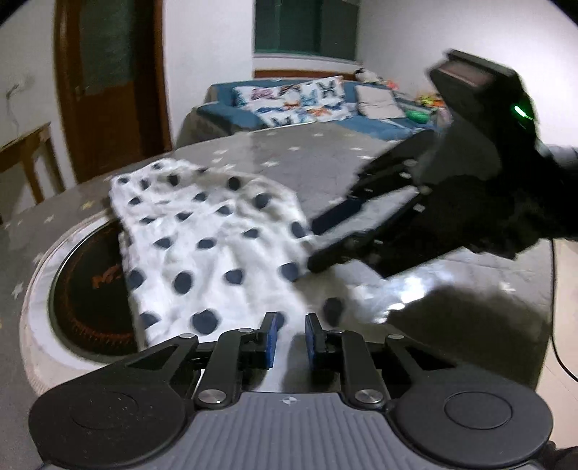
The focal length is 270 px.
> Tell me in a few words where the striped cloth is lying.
On the table, but it's spotted, not striped.
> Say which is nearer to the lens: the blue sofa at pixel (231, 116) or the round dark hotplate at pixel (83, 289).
the round dark hotplate
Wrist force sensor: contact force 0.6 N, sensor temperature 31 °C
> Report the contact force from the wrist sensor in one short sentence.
The contact force is 0.6 N.
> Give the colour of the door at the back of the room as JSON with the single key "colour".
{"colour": "brown"}
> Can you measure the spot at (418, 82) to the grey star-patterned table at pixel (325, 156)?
approximately 3.24 metres
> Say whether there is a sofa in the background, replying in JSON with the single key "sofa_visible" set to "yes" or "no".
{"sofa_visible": "yes"}
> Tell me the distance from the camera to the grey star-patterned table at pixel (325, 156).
approximately 0.49 metres
